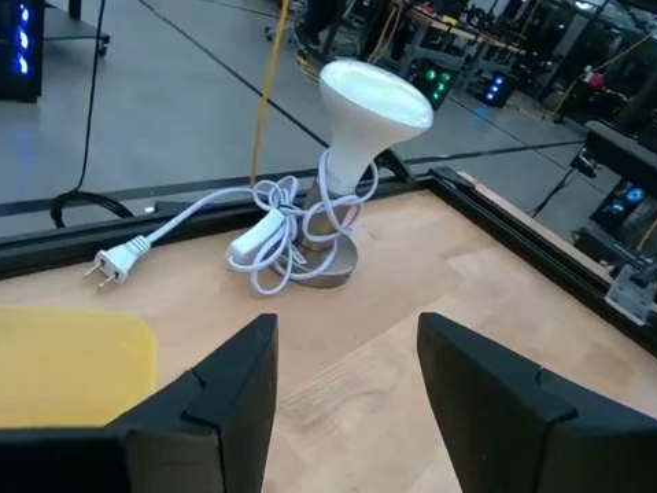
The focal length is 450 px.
Question: Taking 130 mm as the threshold, is point x=423, y=456 beyond it from the camera? Reply YES or NO.
Answer: YES

Question: Taking 1200 mm as the threshold, is point x=502, y=203 beyond it from the camera? Reply YES or NO.
Answer: NO

Question: Taking 760 mm as the threshold, is point x=120, y=198 beyond it from the camera? Reply YES or NO.
Answer: YES

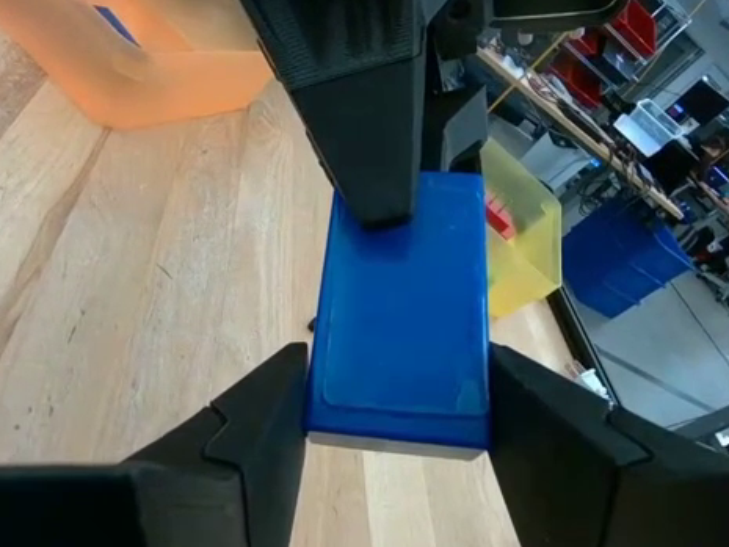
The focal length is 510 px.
Question: Taking 58 mm as the threshold, is point x=411, y=126 beyond it from the camera? Reply YES or NO.
Answer: YES

Question: Taking 3000 mm as the threshold, is point x=618, y=61 beyond it from the camera? Reply YES or NO.
Answer: YES

Question: Taking 200 mm as the threshold, is point x=257, y=113 beyond it from the camera? Reply YES or NO.
Answer: YES

